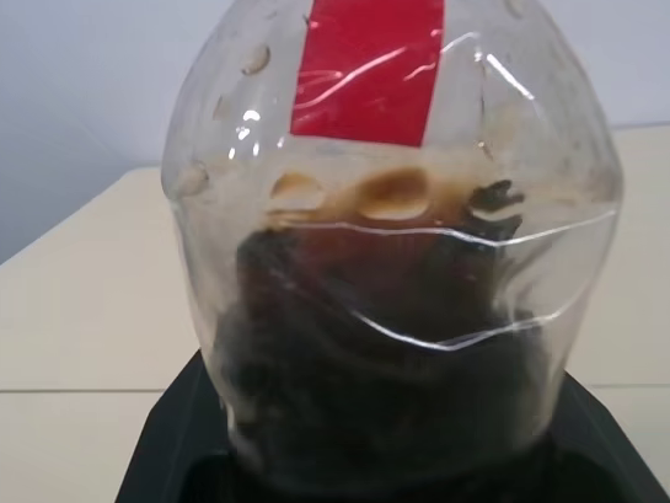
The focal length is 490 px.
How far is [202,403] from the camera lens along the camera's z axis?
0.07 meters

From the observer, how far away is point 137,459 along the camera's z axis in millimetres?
66

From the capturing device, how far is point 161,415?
0.07 meters

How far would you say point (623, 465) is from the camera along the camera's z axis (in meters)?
0.07

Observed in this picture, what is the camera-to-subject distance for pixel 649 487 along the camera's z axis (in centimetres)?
7.1
